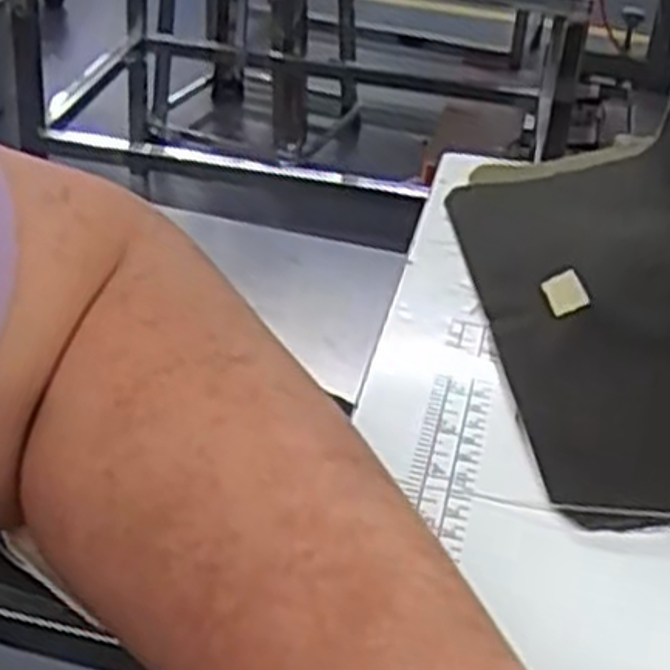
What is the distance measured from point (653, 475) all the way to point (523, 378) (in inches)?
2.80

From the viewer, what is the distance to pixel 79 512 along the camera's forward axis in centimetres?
29.2

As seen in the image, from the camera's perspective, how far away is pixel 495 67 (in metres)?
2.630

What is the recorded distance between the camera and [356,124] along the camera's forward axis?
2.365 metres

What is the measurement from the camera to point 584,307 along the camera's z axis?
45.7 centimetres

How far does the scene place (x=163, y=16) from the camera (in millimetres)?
2166

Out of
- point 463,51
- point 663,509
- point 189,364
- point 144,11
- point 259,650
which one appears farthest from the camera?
point 463,51

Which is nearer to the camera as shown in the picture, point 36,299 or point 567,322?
point 36,299

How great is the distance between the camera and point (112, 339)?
11.68 inches

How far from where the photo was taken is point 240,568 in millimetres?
259

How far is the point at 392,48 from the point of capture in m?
2.857

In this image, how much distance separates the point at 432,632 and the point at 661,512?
15.2cm

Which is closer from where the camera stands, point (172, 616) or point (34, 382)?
point (172, 616)

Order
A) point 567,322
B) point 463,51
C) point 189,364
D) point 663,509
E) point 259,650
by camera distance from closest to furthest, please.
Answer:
point 259,650, point 189,364, point 663,509, point 567,322, point 463,51

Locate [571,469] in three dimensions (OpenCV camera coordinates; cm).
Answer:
(8.3, 4.7, 38.7)

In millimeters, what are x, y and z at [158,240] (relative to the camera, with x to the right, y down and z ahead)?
(-50, -27, 317)

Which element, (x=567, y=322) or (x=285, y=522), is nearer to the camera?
(x=285, y=522)

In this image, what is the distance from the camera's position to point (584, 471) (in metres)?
0.385

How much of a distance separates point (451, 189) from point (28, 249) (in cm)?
31.7

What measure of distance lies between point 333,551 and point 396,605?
0.019 meters

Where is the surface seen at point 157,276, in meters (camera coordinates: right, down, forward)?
(-0.048, -0.016, 0.306)

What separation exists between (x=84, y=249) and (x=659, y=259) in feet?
0.915

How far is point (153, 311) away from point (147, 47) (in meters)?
1.991
